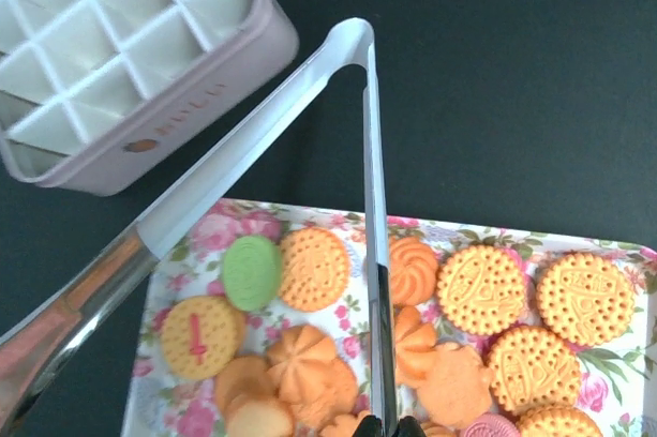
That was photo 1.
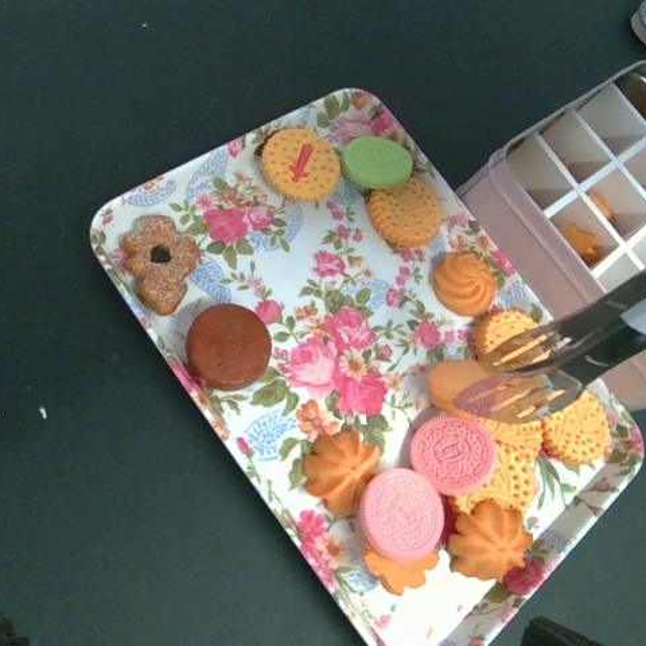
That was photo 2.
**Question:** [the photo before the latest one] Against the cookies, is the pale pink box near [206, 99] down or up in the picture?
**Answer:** up

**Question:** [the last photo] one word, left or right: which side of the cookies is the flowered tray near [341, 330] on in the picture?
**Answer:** left

